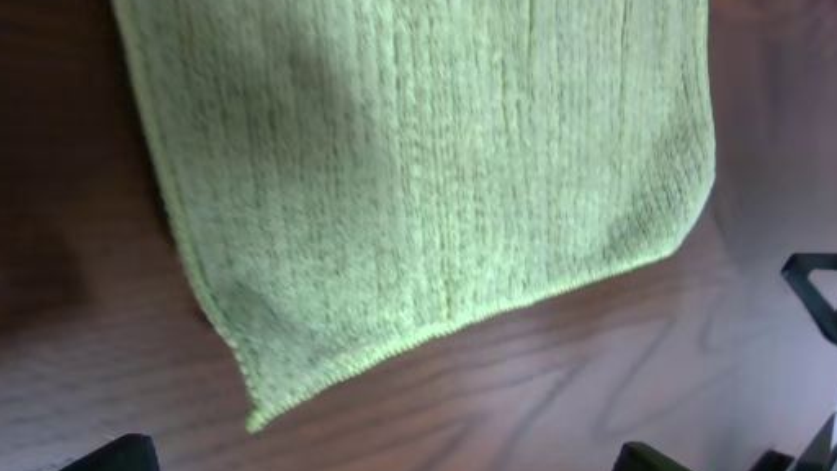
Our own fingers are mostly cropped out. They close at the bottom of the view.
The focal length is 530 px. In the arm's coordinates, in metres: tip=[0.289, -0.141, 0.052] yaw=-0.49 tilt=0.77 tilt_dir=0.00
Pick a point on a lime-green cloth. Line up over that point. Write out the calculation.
Lime-green cloth: pixel (432, 139)
Going straight down, the gripper lands at: (265, 402)
Error right in the picture: about 0.073 m
Error up in the picture: about 0.069 m
Picture right, in the arm's axes = (cos(yaw), sin(yaw)) = (cos(-0.49), sin(-0.49)) = (0.882, -0.471)
Picture up, in the arm's axes = (-sin(yaw), cos(yaw)) = (0.471, 0.882)
Move = error right * picture right + error up * picture up = 0.073 * (0.882, -0.471) + 0.069 * (0.471, 0.882) = (0.097, 0.026) m
Target = tip + move = (0.289, -0.141) + (0.097, 0.026) = (0.386, -0.115) m
Distance to move = sqrt(0.097^2 + 0.026^2) = 0.100 m
Already lined up (within 0.02 m)? 0.100 >= 0.02, so no
